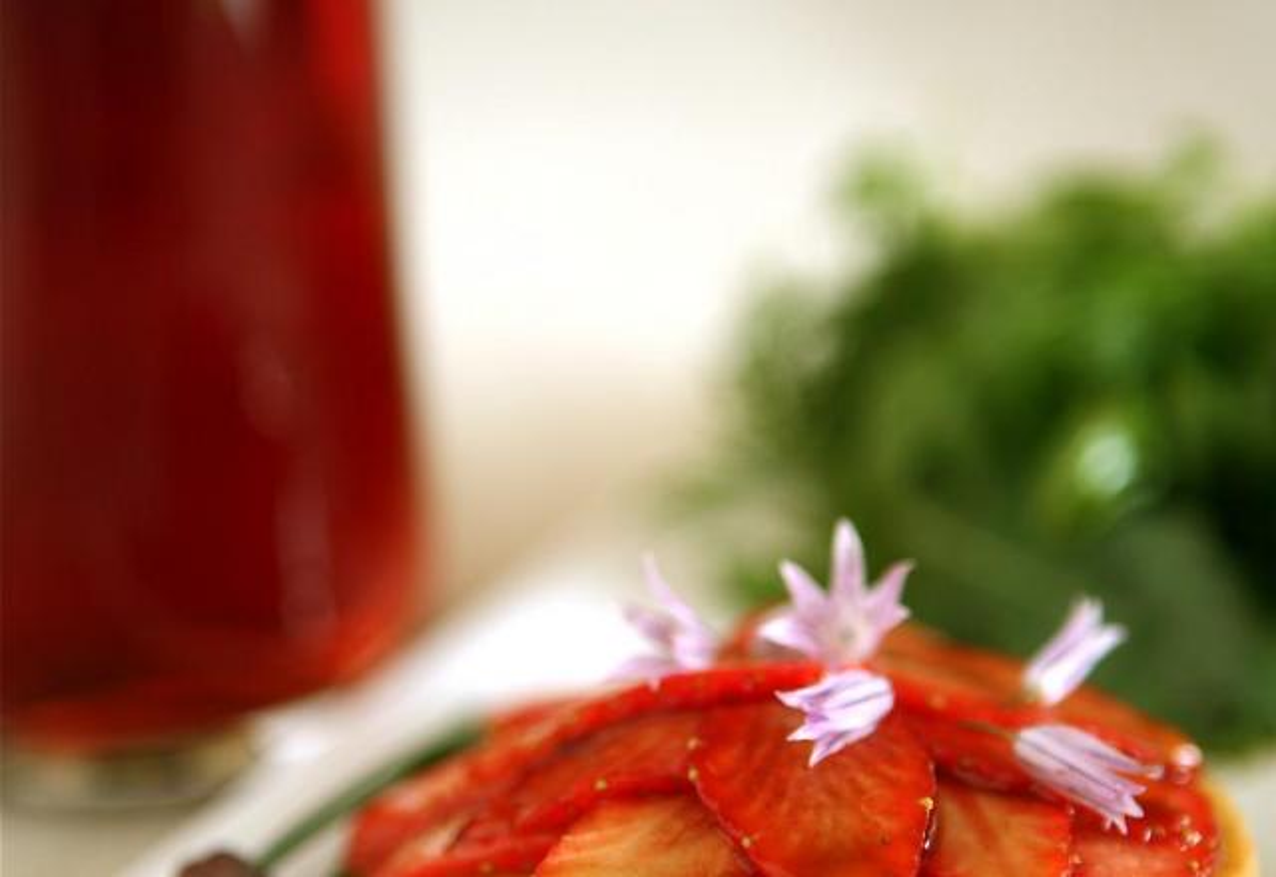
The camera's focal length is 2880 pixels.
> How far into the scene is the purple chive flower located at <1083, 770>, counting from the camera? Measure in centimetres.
Around 24.6 cm.
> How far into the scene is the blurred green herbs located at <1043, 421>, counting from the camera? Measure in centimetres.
Around 41.6 cm.
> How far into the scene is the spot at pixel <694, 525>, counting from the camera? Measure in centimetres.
Around 43.1 cm.
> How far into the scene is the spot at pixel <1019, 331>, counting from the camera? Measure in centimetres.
Around 41.0 cm.
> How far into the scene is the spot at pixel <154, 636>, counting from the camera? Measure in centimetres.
Around 35.5 cm.
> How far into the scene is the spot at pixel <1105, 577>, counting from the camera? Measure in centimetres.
Around 38.0 cm.
